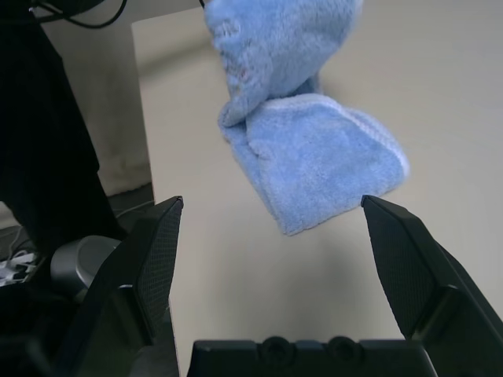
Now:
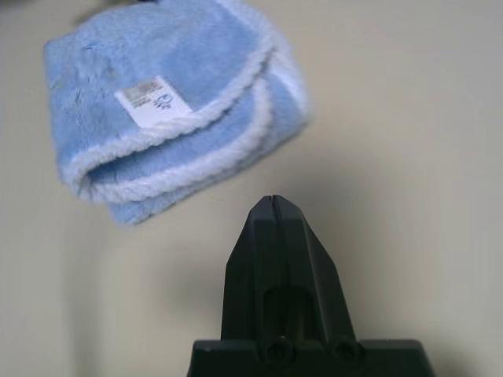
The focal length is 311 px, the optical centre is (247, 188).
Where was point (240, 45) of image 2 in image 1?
[361, 138]
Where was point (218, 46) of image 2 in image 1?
[346, 137]
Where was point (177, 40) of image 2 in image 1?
[315, 130]
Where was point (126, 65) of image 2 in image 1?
[285, 143]
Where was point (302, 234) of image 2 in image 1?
on the gripper
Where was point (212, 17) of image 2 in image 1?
[336, 117]
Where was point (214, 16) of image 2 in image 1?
[337, 116]
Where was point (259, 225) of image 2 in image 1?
on the gripper
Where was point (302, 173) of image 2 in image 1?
hidden
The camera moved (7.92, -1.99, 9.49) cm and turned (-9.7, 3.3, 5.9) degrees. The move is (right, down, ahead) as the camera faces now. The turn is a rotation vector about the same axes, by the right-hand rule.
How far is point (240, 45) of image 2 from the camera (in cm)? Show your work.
Same point in image 1: (361, 138)
Lens distortion: small
Without the rotation = (361, 138) rotated by (9.7, -3.3, -5.9) degrees = (337, 72)
Parallax in x = 337 - 240 = 97 px
Pixels from centre = 337 - 247 = 90 px
Depth = (focal length * move right - pixels from centre * move ahead) / parallax = (311 * 7.92 - 90 * 9.49) / 97 = (2463.12 - 854.1) / 97 = 1609.02 / 97 = 16.6 cm
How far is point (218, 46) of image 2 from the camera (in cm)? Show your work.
Same point in image 1: (346, 137)
Lens distortion: small
Without the rotation = (346, 137) rotated by (9.7, -3.3, -5.9) degrees = (322, 73)
Parallax in x = 322 - 218 = 104 px
Pixels from centre = 322 - 247 = 75 px
Depth = (focal length * move right - pixels from centre * move ahead) / parallax = (311 * 7.92 - 75 * 9.49) / 104 = (2463.12 - 711.75) / 104 = 1751.37 / 104 = 16.8 cm
